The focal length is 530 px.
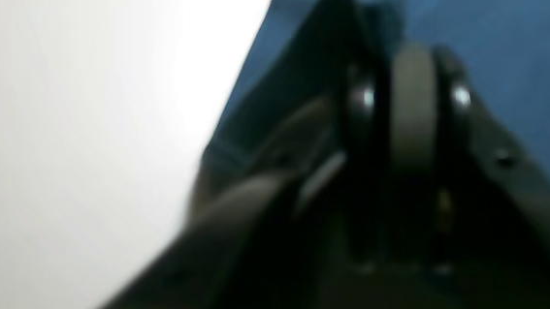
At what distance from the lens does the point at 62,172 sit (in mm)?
205

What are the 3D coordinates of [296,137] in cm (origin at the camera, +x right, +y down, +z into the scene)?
(0.4, -0.3, 9.5)

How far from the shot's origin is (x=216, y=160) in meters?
0.207

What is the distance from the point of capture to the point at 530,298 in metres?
0.068

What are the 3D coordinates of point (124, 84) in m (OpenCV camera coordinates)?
(-0.055, -0.027, 0.217)

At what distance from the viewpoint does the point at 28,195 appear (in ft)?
0.664

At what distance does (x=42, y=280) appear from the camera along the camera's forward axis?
0.194 m

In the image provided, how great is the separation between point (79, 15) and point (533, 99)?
0.198m

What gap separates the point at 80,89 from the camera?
0.707ft

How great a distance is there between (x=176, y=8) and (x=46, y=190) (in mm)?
85

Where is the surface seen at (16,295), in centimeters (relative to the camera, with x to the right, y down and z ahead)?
(-7.8, 4.4, 19.2)

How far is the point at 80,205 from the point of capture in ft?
0.663

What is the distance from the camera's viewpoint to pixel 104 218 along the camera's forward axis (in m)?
0.201

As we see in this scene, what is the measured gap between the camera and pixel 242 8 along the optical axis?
0.232 meters
